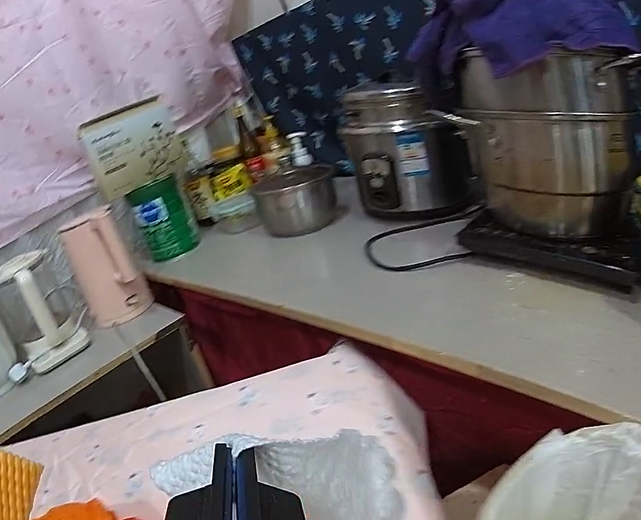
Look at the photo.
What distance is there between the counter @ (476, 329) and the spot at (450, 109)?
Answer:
0.314 m.
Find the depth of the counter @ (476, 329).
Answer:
0.472 m.
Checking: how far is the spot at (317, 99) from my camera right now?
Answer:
1.188 m.
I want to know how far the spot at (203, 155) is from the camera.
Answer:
1.276 m.
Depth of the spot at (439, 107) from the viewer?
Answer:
0.592 m.
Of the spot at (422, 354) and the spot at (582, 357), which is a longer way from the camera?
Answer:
The spot at (422, 354).
